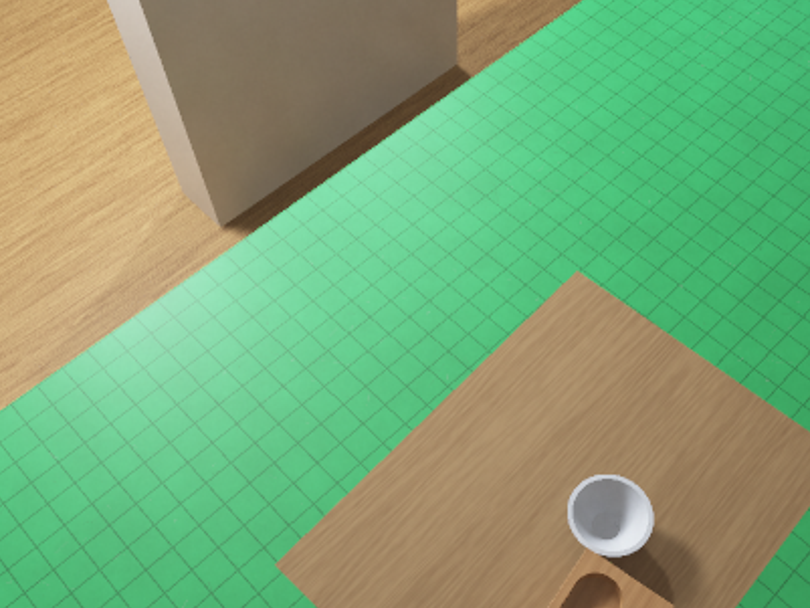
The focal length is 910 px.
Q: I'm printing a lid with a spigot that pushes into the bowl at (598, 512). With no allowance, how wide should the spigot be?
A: 7.4 cm
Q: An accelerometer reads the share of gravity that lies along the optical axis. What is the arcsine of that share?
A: 56 degrees
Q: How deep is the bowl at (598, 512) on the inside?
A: 3.3 cm
